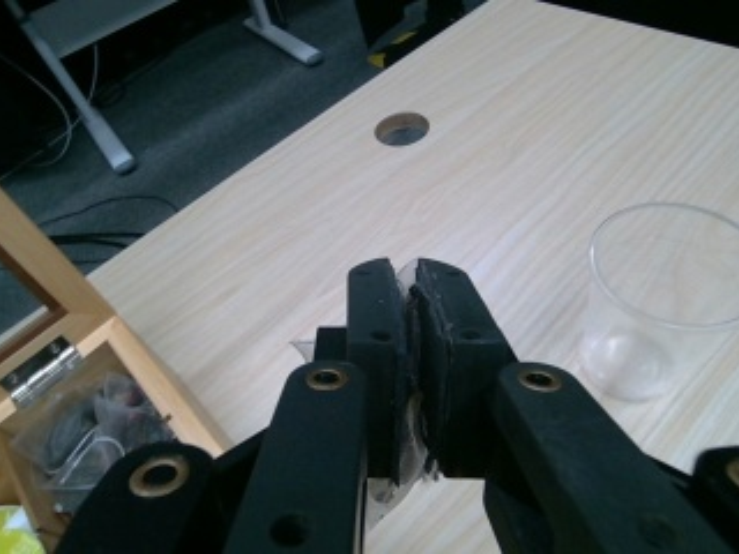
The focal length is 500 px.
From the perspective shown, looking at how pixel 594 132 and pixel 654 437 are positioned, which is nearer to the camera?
pixel 654 437

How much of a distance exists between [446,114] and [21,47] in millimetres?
1905

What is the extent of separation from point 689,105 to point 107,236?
1506 mm

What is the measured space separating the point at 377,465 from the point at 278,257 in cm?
31.9

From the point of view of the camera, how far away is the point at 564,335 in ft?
1.008

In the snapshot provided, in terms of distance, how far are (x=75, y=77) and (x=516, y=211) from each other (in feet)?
7.003

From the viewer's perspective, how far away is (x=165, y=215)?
4.922 feet

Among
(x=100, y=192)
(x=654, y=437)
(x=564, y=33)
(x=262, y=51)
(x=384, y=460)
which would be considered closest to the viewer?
(x=384, y=460)

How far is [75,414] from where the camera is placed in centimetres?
26.5

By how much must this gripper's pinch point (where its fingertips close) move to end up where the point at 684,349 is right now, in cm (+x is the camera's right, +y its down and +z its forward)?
(12.7, 2.3, 10.1)

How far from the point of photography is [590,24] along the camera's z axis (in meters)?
0.512

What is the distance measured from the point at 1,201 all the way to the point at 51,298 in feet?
0.181

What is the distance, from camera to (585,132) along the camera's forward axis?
414 mm

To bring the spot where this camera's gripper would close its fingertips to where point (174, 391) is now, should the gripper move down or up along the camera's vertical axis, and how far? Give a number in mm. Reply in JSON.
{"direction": "down", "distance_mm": 49}

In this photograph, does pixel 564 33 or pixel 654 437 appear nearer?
pixel 654 437

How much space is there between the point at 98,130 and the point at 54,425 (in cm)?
182.7

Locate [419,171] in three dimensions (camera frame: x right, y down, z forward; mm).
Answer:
(41, -88, 421)

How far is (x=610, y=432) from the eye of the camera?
6.3 cm

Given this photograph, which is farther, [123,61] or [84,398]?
[123,61]

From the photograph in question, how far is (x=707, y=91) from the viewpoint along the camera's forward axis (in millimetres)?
421

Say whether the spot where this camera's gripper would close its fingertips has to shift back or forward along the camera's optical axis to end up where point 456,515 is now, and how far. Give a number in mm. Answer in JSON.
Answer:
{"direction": "forward", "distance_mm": 142}

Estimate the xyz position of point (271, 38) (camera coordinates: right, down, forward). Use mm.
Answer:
(-395, -962, 2003)

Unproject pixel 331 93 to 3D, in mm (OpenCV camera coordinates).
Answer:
(-133, -640, 1743)

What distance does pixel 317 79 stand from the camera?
1809 mm

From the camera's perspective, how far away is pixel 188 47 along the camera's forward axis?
2.165 m

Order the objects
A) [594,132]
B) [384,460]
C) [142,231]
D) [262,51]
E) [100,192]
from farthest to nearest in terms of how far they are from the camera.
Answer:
[262,51]
[100,192]
[142,231]
[594,132]
[384,460]

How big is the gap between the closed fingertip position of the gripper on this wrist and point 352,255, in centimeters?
26.5
